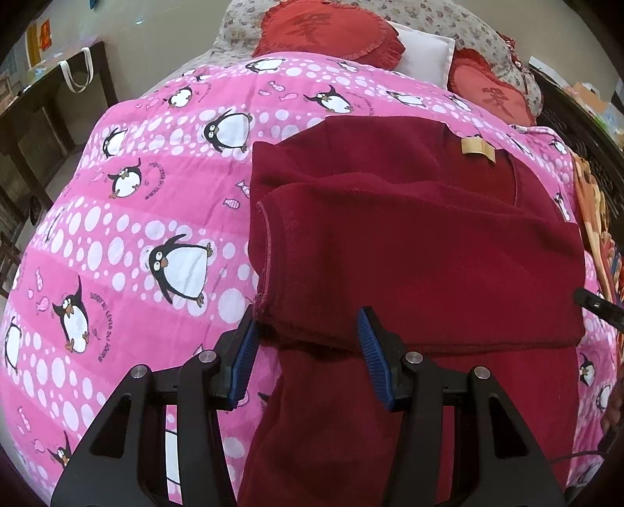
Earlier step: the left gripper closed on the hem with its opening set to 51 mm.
Say the depth of the dark red knit garment at pixel (421, 249). No need to be exact.
Around 15 cm
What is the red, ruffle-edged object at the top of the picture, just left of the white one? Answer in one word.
Pillow
With the point at (322, 210) as zero, what's the depth of the pink penguin quilt at pixel (129, 218)? No need to be exact.
Around 2 cm
How far is the dark red knit garment at pixel (421, 249) away from the pink penguin quilt at pixel (129, 218)? No need to be exact.
Around 23 cm
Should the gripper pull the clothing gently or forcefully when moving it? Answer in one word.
Gently
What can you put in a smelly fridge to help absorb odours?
An open container of baking soda
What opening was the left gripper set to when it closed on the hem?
The left gripper's opening was set to 51 mm.
What distance separates the tan neck label at pixel (477, 150) from the camera? No need to be exact.
Around 18 cm
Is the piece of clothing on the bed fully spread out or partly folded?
It is partly folded, with one part laid over the rest.
